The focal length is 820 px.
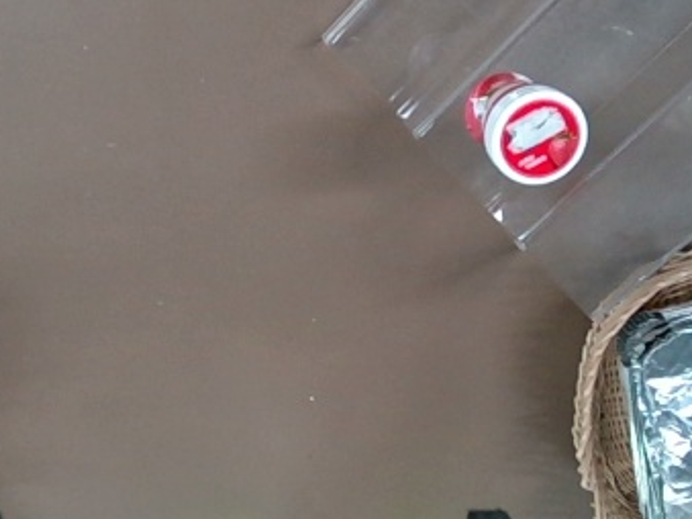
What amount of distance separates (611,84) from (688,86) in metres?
0.05

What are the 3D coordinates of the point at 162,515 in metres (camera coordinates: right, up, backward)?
(-0.165, -0.231, -0.726)

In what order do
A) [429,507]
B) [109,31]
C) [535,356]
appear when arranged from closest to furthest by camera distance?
[109,31]
[535,356]
[429,507]

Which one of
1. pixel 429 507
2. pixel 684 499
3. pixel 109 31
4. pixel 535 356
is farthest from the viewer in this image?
pixel 429 507

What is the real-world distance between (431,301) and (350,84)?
189 millimetres

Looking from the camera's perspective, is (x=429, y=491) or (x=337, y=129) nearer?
(x=337, y=129)

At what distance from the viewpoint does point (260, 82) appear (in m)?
0.60

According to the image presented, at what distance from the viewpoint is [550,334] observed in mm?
685

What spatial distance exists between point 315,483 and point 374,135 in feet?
1.03

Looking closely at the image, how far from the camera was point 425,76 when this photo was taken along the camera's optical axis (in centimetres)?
60.3

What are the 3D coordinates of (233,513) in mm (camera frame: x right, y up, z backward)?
(-101, -229, -729)

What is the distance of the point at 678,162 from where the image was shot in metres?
0.57

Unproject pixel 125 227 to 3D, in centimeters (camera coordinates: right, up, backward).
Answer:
(-17.4, 2.5, -62.8)

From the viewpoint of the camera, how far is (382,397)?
0.70m

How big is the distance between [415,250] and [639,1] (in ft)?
0.80

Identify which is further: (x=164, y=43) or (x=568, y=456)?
(x=568, y=456)

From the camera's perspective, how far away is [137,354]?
66.7 centimetres

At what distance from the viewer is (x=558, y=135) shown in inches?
16.93

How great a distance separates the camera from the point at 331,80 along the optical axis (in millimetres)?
600

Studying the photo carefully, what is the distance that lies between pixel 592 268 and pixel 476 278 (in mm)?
88

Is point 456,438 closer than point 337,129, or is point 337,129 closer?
point 337,129

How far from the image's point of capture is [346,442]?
71.1 cm

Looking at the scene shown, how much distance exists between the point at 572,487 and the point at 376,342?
0.23 meters
